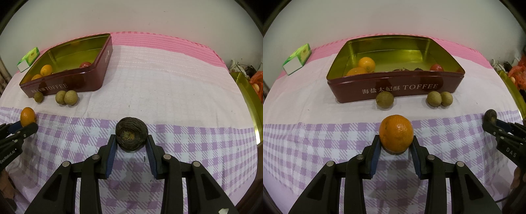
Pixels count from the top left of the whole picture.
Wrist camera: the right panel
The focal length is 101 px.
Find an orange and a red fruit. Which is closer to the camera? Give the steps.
Orange: at (396, 132), depth ≈ 9.6 cm
Red fruit: at (437, 68), depth ≈ 17.3 cm
Compare the depths: 9.6 < 17.3
Closer: orange
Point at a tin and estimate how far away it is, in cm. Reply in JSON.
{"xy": [394, 88], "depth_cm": 14.8}
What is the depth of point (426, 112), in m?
0.152
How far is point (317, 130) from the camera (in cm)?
12.5
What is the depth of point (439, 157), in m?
0.117
